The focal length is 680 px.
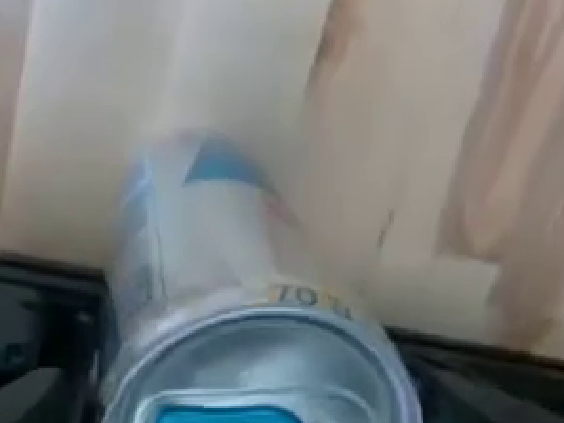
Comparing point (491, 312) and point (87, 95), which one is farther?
point (491, 312)

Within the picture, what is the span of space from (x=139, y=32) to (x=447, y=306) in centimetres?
14.9

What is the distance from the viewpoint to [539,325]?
0.907 ft

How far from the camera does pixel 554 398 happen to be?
0.275 metres

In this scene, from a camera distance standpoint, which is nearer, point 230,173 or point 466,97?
point 230,173

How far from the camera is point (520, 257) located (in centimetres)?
26.5

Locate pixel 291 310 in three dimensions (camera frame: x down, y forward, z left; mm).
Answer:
(16, 110, -1)

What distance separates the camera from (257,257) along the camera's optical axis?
12.4 centimetres

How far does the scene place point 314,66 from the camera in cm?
22.4

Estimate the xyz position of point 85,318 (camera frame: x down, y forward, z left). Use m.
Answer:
(0.034, 0.209, 0.063)

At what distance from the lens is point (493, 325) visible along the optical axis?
27.2 centimetres

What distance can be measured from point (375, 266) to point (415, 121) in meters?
0.052

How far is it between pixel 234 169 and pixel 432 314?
0.114 m

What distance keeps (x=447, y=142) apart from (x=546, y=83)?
36 millimetres

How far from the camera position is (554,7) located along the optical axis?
0.774 ft

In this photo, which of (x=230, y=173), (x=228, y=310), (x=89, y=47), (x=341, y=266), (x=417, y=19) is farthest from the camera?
(x=341, y=266)

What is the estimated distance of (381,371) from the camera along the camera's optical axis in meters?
0.114

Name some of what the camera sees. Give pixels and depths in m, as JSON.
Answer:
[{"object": "silver-blue can", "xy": [249, 394], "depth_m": 0.111}]
